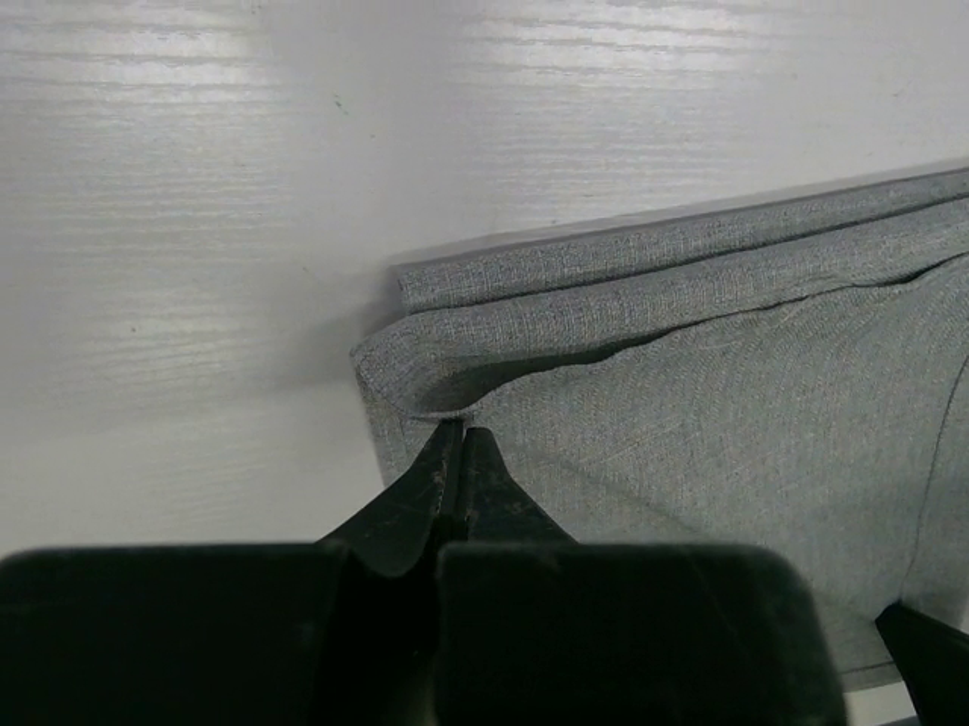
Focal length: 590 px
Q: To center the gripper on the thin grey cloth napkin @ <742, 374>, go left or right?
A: right
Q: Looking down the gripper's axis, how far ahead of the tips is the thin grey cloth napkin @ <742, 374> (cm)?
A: 4.0 centimetres
